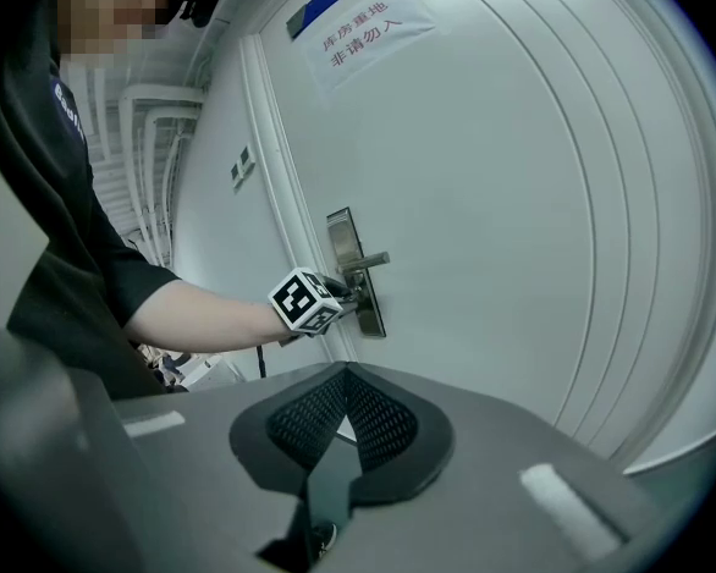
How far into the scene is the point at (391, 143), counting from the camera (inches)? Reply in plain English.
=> Measured from the camera, the point at (391, 143) is 11.6 inches away.
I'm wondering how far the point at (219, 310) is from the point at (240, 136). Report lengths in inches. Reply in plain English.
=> The distance from the point at (240, 136) to the point at (219, 310) is 28.5 inches.
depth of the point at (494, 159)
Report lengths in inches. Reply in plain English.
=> Looking through the camera, the point at (494, 159) is about 8.6 inches away.
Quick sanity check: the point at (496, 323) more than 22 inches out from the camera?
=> no
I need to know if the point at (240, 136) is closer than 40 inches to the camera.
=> yes
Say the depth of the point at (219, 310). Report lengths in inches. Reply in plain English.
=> The camera is separated from the point at (219, 310) by 8.9 inches.
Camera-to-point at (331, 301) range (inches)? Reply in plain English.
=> The distance between the lens and the point at (331, 301) is 11.2 inches.
